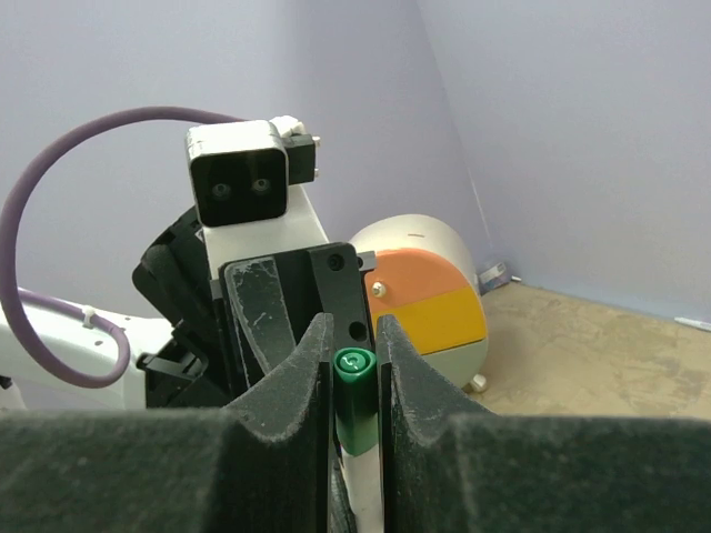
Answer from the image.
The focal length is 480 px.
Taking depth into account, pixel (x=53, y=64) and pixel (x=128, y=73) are 9 cm apart.
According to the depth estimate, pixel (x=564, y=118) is 70 cm from the camera.
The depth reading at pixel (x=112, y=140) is 69 cm.
